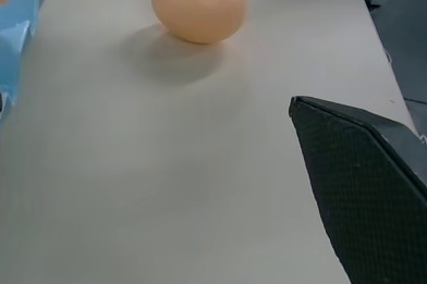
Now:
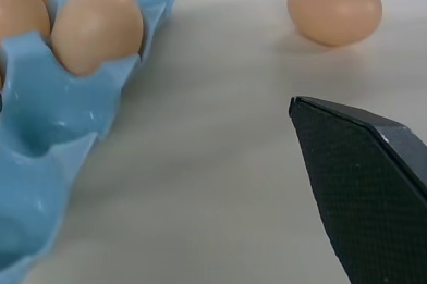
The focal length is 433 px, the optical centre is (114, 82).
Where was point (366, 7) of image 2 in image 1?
[236, 3]
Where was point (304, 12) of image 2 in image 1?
[175, 12]
